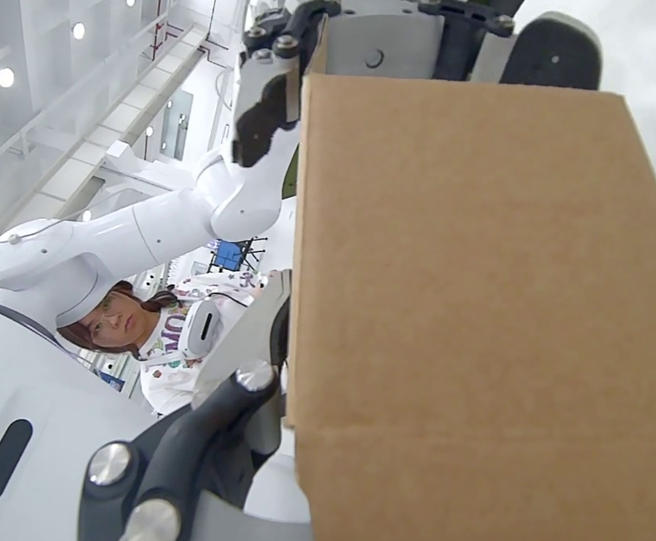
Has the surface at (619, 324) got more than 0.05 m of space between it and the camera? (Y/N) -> Y
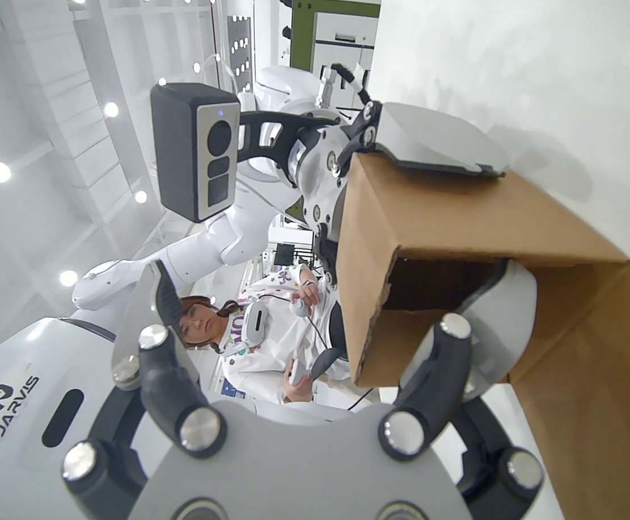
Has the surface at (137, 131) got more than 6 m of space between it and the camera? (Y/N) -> N
